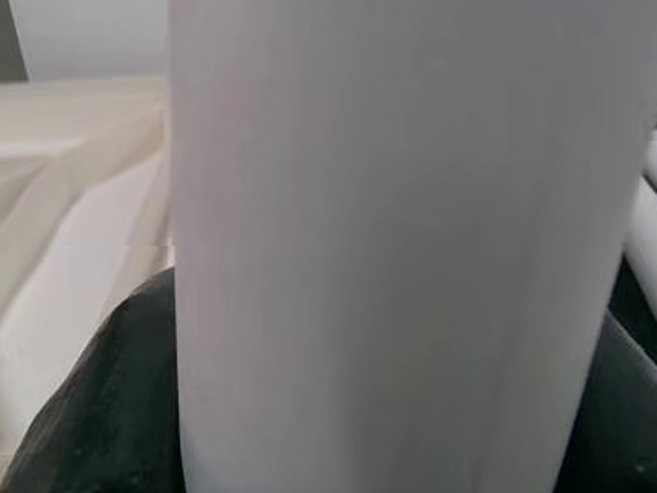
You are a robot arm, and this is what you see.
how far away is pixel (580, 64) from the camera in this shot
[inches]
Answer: Approximately 2.0 in.
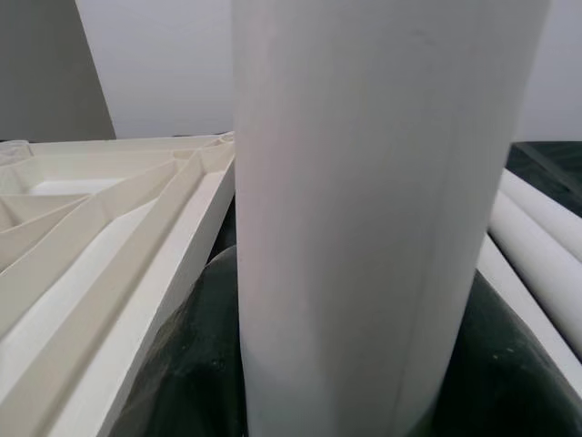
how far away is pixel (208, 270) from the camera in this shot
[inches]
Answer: Approximately 2.8 in.
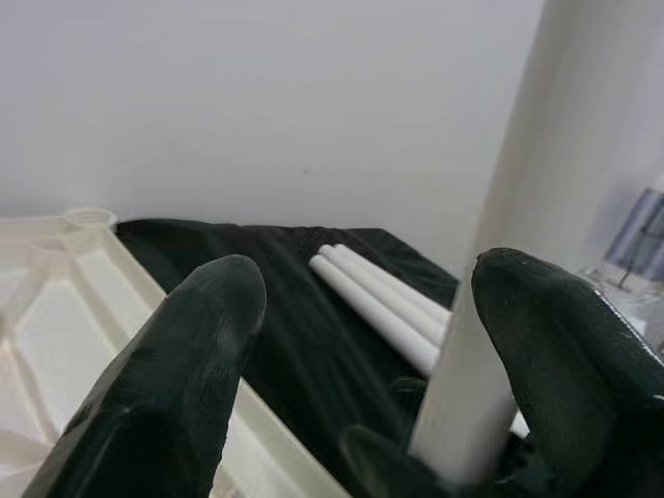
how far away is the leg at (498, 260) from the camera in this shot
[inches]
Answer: Approximately 3.7 in.
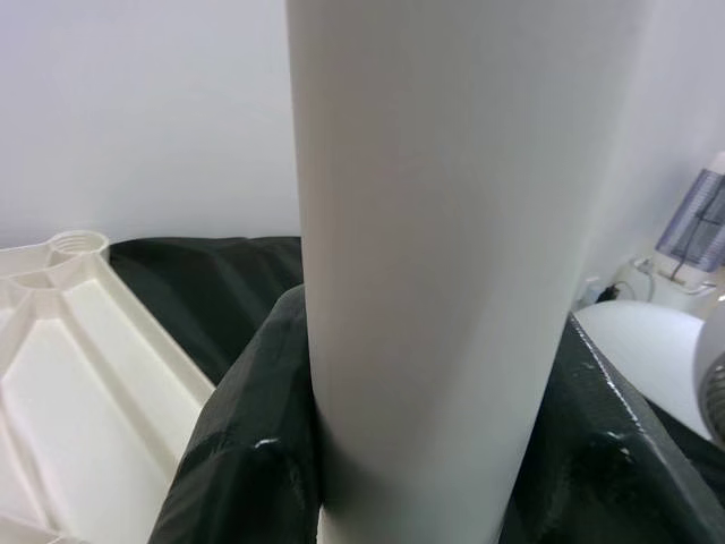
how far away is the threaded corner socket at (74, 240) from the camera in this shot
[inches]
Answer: Approximately 20.0 in.
